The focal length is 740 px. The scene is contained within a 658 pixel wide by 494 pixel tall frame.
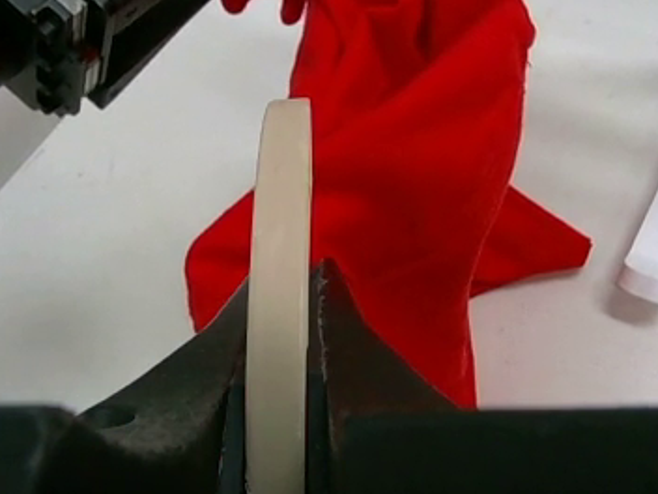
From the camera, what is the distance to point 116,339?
1.757 feet

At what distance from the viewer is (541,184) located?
48.5 centimetres

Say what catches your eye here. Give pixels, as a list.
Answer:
- shirt (402,101)
- hanger (281,214)

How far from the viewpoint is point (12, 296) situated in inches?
23.24

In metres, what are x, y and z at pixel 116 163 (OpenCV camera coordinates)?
(-0.183, -0.072, 0.632)

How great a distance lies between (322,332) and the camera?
10.7 centimetres

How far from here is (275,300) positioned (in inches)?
3.68

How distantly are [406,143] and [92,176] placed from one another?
49.1cm

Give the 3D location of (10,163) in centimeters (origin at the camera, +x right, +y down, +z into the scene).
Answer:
(-31.8, -8.3, 72.8)

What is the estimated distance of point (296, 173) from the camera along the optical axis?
100 millimetres

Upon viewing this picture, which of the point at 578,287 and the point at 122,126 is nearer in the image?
the point at 578,287

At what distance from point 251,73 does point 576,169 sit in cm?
29.3

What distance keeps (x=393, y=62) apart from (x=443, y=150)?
0.039 m

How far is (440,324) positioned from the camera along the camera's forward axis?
0.229 metres

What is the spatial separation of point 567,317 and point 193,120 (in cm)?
35.1

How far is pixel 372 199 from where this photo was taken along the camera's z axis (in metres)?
0.198

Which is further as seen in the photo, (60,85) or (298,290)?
(60,85)
